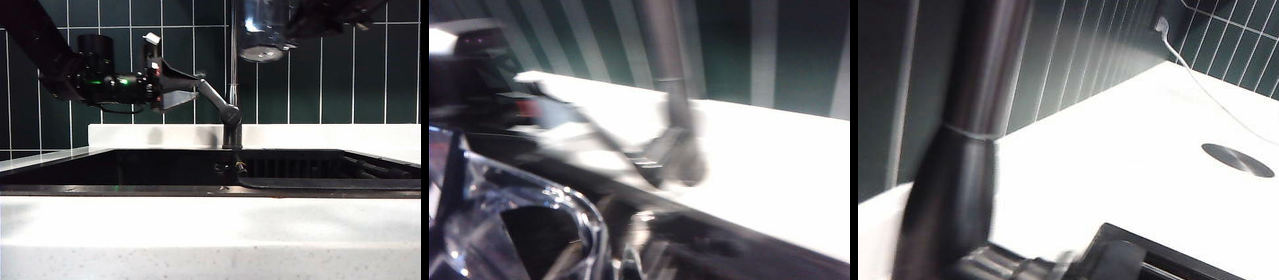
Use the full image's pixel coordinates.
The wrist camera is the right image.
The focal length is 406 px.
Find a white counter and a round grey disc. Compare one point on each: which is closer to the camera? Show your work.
White counter: pixel (1185, 190), depth ≈ 61.1 cm
Round grey disc: pixel (1237, 160), depth ≈ 88.3 cm
Depths: 61.1 < 88.3
Answer: white counter
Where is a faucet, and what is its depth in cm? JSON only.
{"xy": [973, 152], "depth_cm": 16.3}
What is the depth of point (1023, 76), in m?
0.397
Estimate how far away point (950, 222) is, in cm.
16.8
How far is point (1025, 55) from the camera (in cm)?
38.3
